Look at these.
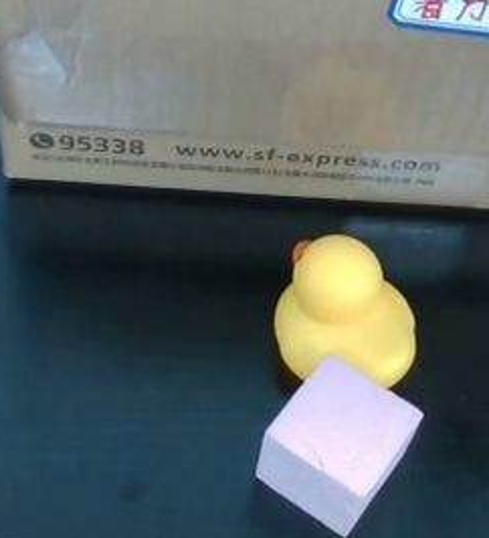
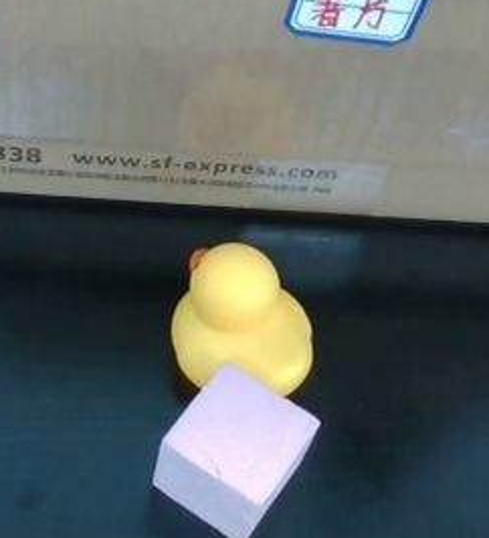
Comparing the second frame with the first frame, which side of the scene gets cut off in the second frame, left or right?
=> left
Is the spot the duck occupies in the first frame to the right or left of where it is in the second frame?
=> right
